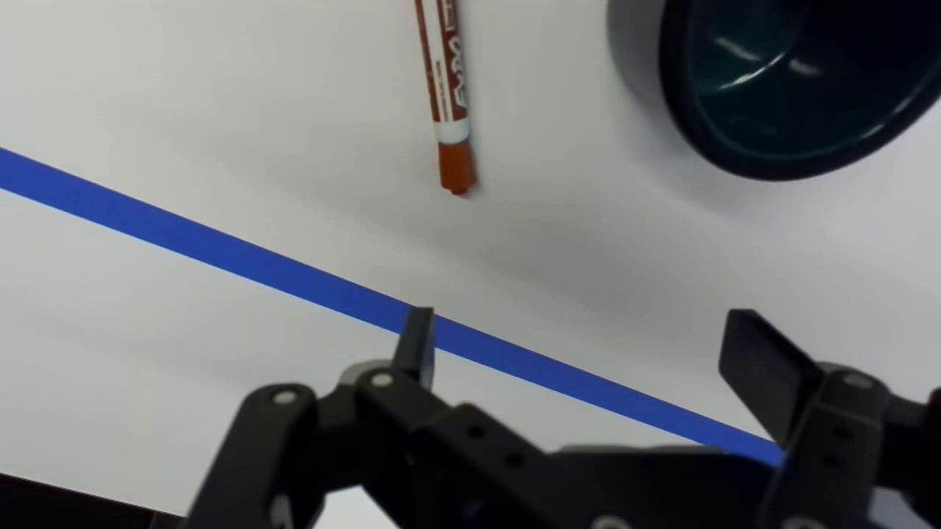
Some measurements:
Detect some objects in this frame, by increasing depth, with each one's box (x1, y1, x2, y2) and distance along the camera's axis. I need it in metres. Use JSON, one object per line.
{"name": "dark green bowl", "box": [659, 0, 941, 180], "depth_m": 0.236}
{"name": "brown dry-erase marker", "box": [415, 0, 476, 195], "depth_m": 0.237}
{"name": "blue tape strip", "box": [0, 149, 782, 465], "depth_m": 0.283}

